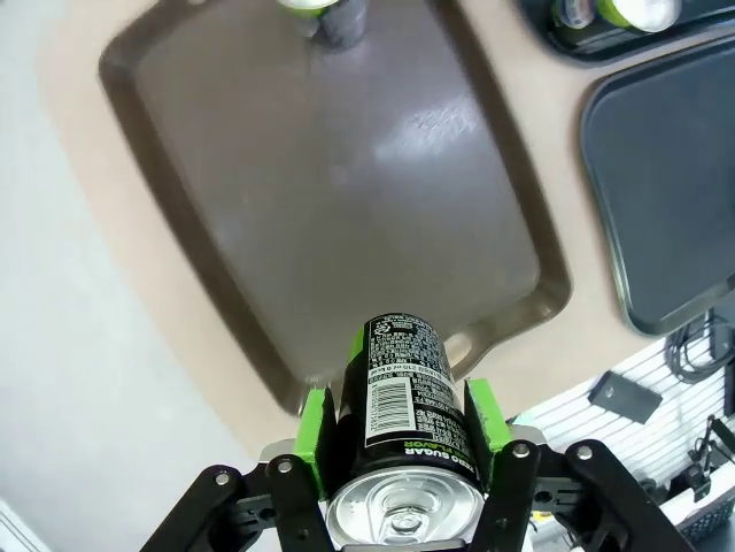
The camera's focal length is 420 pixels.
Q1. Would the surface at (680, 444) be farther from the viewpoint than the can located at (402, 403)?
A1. Yes.

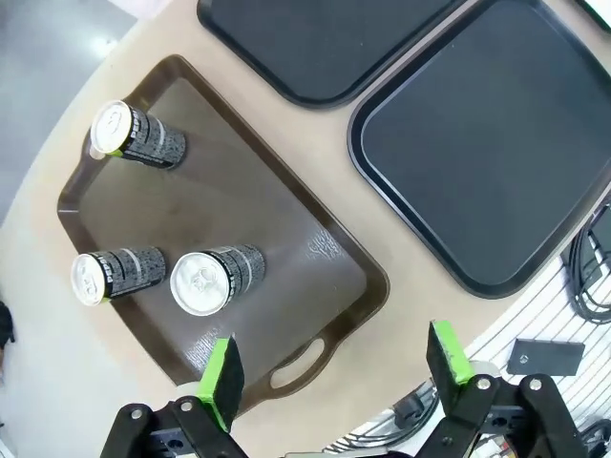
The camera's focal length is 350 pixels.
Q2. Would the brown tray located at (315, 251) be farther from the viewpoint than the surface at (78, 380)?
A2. No.

